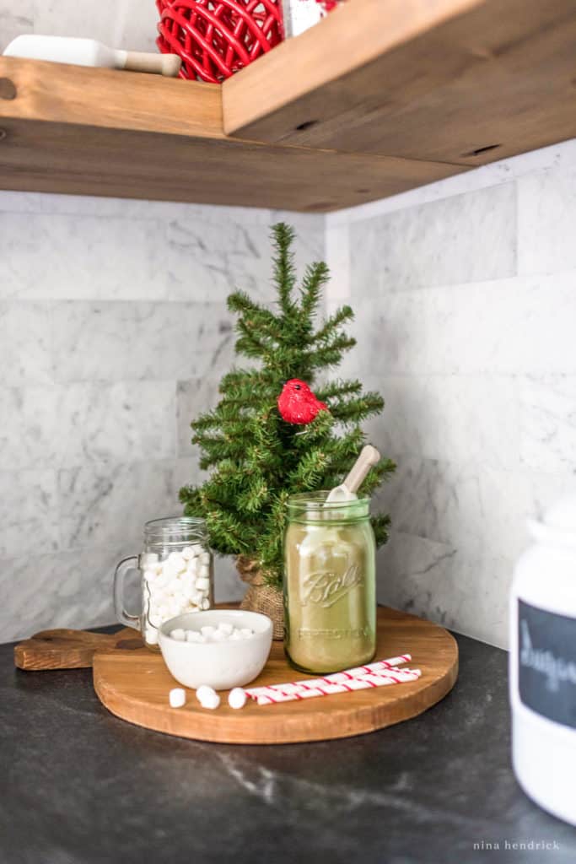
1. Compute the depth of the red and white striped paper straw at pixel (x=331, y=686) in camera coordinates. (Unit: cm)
Approx. 131.1 centimetres
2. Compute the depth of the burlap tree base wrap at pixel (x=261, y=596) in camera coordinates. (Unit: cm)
Approx. 149.2 centimetres
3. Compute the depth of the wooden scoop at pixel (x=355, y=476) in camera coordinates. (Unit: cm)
Approx. 139.0 centimetres
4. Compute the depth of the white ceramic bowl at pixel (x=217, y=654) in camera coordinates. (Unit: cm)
Approx. 129.4 centimetres
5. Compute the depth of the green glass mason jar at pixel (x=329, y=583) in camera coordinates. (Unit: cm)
Approx. 134.0 centimetres
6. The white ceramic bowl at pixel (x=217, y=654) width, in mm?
Approx. 102 millimetres
